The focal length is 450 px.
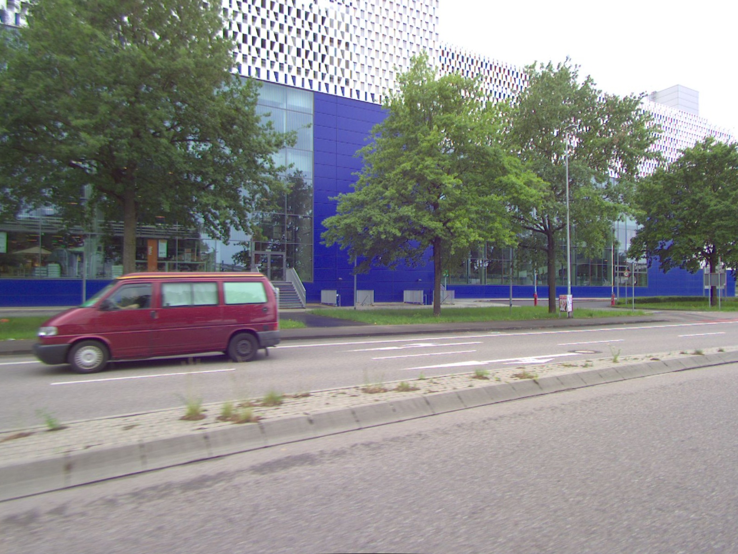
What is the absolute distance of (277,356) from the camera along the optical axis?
10.2 m

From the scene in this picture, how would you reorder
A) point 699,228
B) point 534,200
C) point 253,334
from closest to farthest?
point 253,334 → point 534,200 → point 699,228

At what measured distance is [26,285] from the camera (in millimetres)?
28720

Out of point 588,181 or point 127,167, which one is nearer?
point 127,167

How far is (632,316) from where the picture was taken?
2376 centimetres

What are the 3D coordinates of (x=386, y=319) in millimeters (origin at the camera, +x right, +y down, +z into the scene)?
(798, 1808, 20283)

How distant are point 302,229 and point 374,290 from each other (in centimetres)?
1204

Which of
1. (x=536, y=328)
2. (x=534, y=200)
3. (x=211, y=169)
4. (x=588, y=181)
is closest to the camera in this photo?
(x=536, y=328)

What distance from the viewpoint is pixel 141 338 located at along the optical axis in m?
9.11

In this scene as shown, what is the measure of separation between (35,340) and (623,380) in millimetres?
14456

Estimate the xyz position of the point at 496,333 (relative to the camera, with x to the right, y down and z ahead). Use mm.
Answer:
(4341, 1840, 15322)

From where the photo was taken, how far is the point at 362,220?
23480 millimetres

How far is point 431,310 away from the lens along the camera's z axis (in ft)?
84.8

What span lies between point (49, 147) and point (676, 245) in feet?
138

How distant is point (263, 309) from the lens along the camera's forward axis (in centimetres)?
1024

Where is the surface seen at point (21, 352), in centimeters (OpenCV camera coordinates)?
(-852, 179, 1123)

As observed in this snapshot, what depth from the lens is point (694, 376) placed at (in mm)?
7243

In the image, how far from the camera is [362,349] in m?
11.2

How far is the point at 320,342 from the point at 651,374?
824cm

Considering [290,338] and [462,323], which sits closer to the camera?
[290,338]

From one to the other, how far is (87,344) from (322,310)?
1708 centimetres

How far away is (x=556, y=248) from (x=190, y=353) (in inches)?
984

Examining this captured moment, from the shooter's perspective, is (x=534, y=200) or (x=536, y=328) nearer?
(x=536, y=328)
